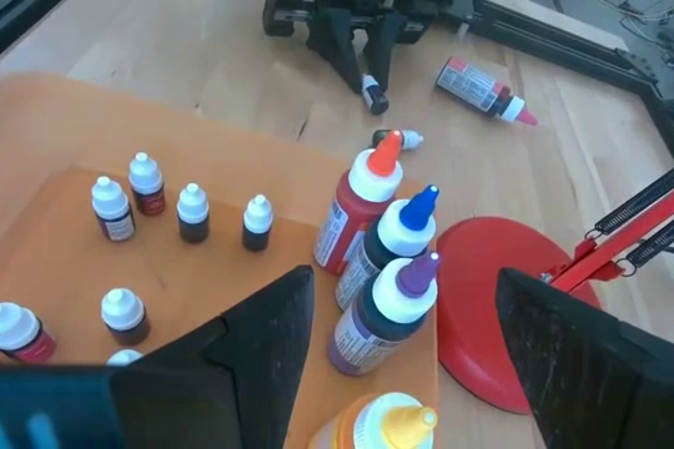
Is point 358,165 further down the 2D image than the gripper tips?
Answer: No.
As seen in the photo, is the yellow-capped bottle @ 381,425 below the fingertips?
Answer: Yes.
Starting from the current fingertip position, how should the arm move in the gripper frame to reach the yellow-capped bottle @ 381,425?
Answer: 0.005 m left, 0.062 m down and 0.014 m forward to reach the yellow-capped bottle @ 381,425.
